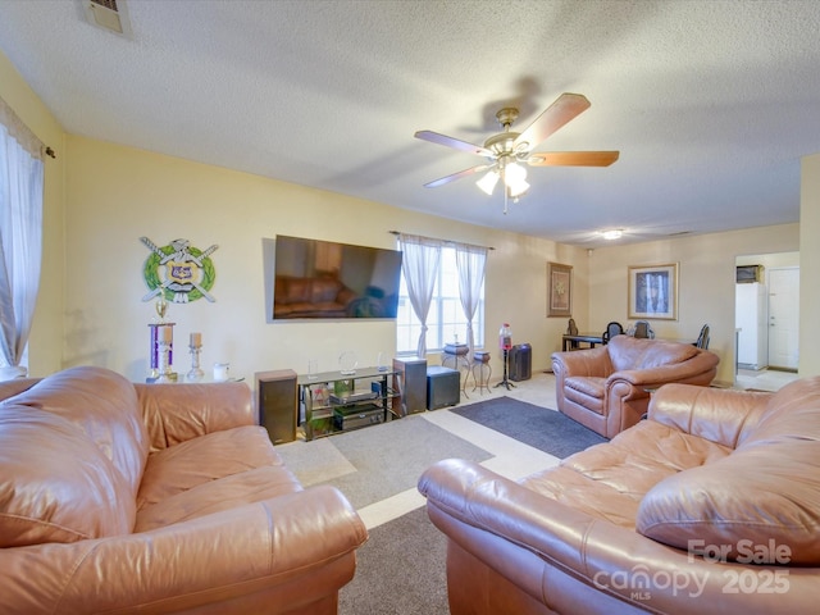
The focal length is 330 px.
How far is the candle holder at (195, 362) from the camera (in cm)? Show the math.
Opposite edges: (195, 347), (195, 381)
Real span ≈ 29.6 cm
Span in pixels = 381 - 347 = 34 px
Distance = focal length × real span / span in pixels = 330 × 29.6 / 34 = 287.3 cm
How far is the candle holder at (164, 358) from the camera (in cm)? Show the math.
Opposite edges: (168, 340), (167, 382)
Real span ≈ 34.2 cm
Span in pixels = √((168 - 167)² + (382 - 340)²) = 42 px
Distance = focal length × real span / span in pixels = 330 × 34.2 / 42 = 268.7 cm
